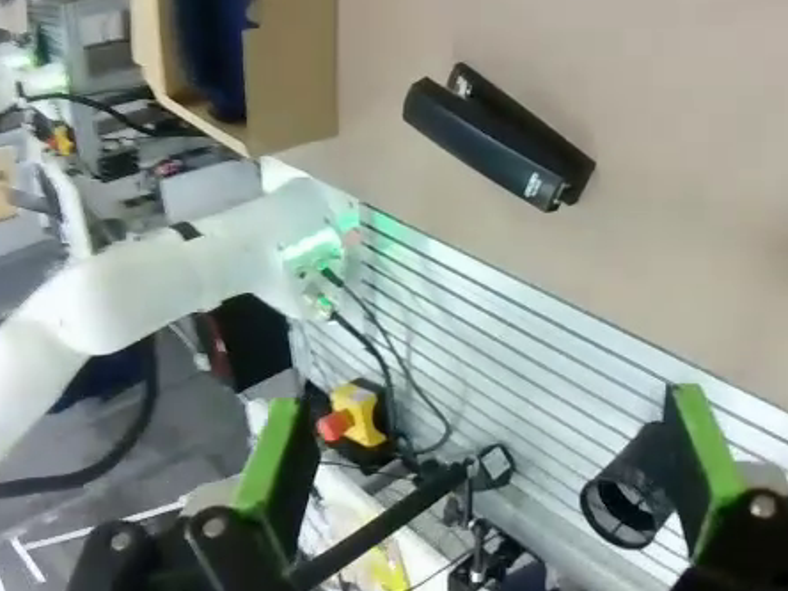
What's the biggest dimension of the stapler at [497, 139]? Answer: Around 119mm.
